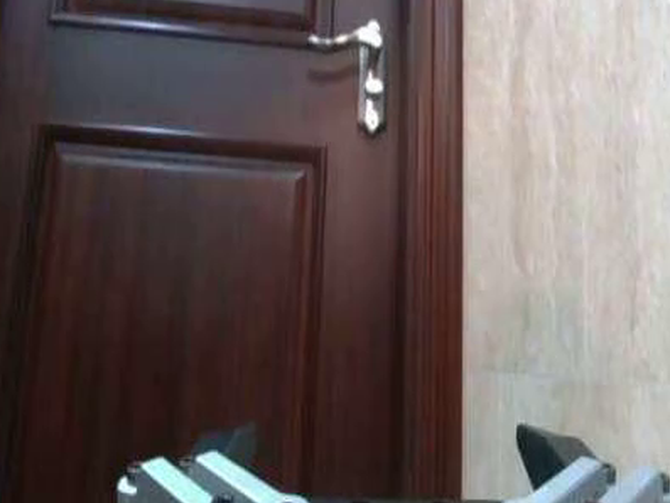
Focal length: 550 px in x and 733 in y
i need the depth for pixel [512, 250]
Answer in cm. Use a full sentence.
From where the picture was taken, pixel [512, 250] is about 74.8 cm away.
Which has the larger distance to the camera, pixel [626, 254] or pixel [383, 22]? Use a full sentence.
Of pixel [626, 254] and pixel [383, 22], the one sitting further away is pixel [383, 22].
Depth reading at pixel [574, 228] in cm? Use a full sentence.
Pixel [574, 228] is at a depth of 75.6 cm.
